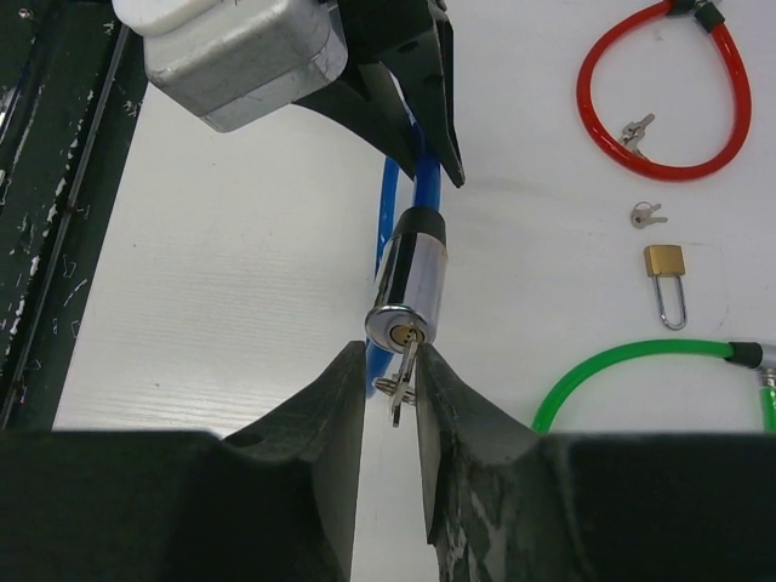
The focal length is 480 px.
What depth would a depth sensor at the camera report for the cylinder @ (410,275)? Measure in centimeters. Roughly is fine. Write numbers in words.
=> Sixteen centimetres
